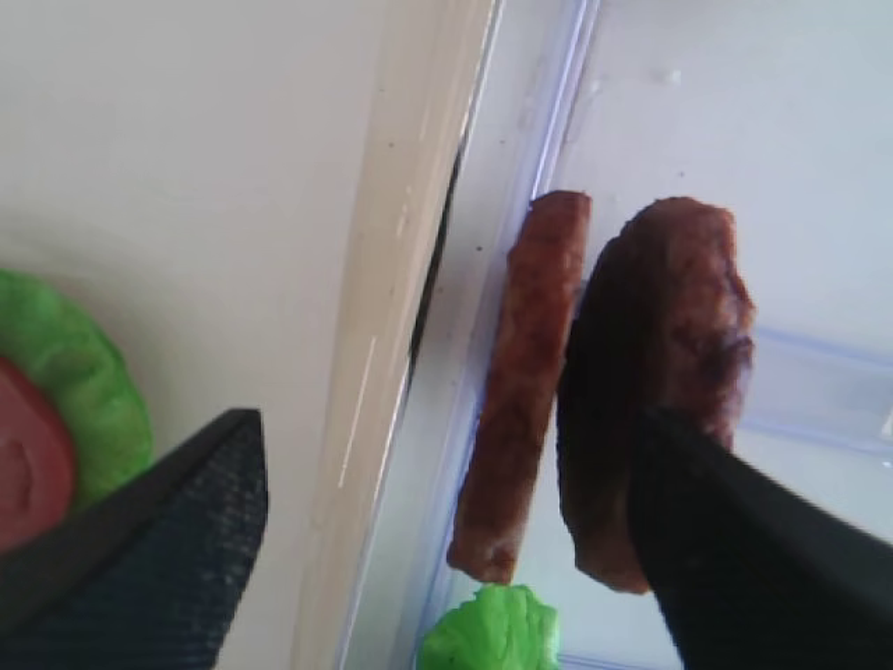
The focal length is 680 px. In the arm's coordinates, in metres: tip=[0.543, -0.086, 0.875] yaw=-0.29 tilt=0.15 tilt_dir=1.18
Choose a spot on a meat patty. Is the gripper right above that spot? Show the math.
Meat patty: pixel (547, 254)
Where the gripper would land: (442, 326)
Gap right in the picture ≈ 0.019 m
Gap up in the picture ≈ 0.034 m
Picture right, in the arm's axes = (cos(yaw), sin(yaw)) = (cos(-0.29), sin(-0.29)) = (0.958, -0.286)
Picture up, in the arm's axes = (-sin(yaw), cos(yaw)) = (0.286, 0.958)
Move = gap right * picture right + gap up * picture up = 0.019 * (0.958, -0.286) + 0.034 * (0.286, 0.958) = (0.028, 0.027) m
New position = tip + move = (0.543, -0.086) + (0.028, 0.027) = (0.571, -0.059) m
Distance to move = sqrt(0.028^2 + 0.027^2) = 0.039 m
Lined up (within 0.02 m)? 0.039 >= 0.02, so no
